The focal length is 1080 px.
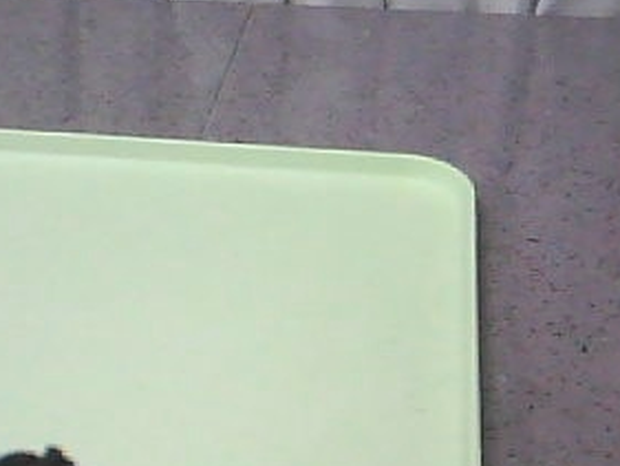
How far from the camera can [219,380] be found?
0.412 meters

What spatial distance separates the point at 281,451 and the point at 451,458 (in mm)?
59

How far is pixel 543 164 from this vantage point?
1.818ft

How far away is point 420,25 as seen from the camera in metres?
0.707

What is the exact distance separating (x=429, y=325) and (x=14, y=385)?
0.531 ft

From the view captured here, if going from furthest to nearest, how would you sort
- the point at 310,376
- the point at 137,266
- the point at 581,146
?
the point at 581,146, the point at 137,266, the point at 310,376

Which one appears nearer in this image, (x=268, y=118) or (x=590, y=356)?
(x=590, y=356)

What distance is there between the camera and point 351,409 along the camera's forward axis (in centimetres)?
39.9

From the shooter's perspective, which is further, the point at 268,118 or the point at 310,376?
the point at 268,118

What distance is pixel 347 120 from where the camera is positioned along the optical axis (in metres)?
0.597

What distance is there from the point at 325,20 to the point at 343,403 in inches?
14.68

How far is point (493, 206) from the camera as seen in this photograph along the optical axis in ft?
1.704

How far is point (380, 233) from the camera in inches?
19.58

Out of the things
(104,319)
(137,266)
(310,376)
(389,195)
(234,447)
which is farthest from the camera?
(389,195)

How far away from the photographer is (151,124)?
592 mm

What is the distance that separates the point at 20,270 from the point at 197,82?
202mm

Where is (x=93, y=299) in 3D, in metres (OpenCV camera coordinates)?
(-0.089, 0.027, 0.455)

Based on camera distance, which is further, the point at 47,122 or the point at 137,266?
the point at 47,122

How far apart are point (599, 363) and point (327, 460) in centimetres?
11.9

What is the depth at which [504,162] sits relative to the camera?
55.7 centimetres

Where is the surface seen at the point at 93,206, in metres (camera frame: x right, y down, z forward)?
(-0.101, -0.012, 0.513)

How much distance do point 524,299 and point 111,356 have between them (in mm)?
172

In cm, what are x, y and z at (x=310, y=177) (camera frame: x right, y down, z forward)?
(0.0, -2.7, 53.8)
